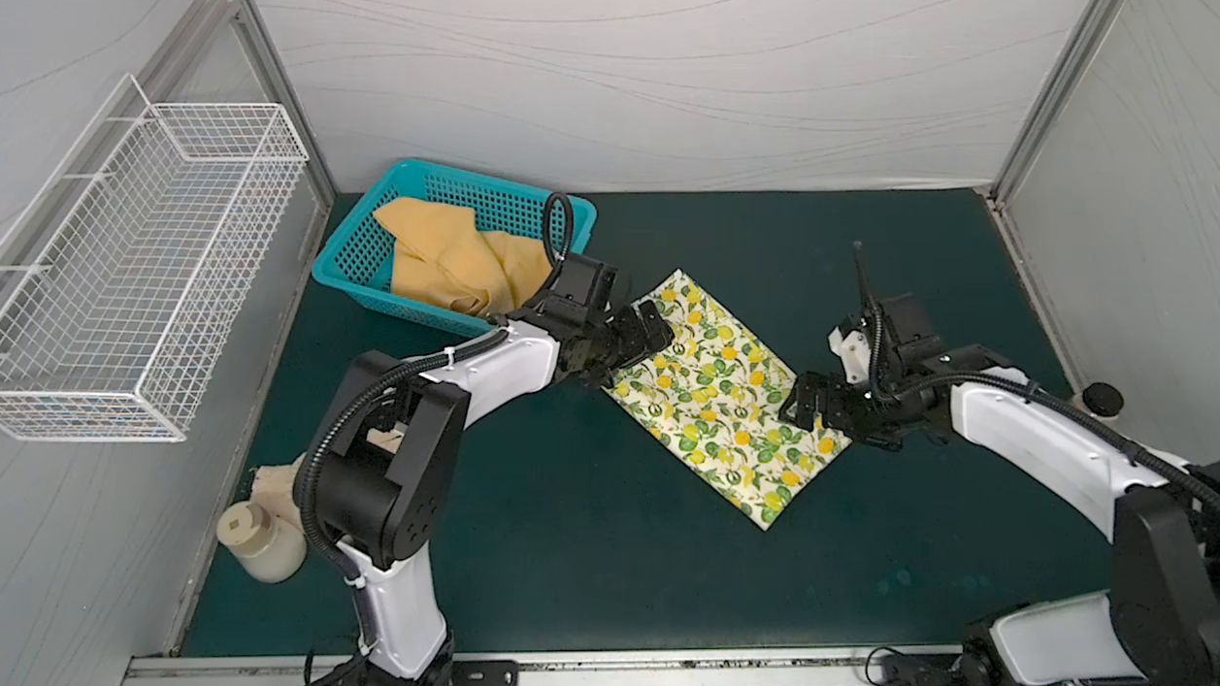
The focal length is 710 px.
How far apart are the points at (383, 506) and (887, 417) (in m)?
0.513
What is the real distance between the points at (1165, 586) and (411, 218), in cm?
101.0
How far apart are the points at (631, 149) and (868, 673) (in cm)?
80.2
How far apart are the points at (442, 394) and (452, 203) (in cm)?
70.0
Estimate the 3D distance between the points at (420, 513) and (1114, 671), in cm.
52.5
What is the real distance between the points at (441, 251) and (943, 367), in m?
0.749
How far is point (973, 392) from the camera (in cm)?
61.0
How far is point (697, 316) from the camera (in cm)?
106.9
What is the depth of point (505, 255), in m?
1.097
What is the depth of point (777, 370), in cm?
101.1
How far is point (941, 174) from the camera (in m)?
1.253
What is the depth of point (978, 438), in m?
0.614
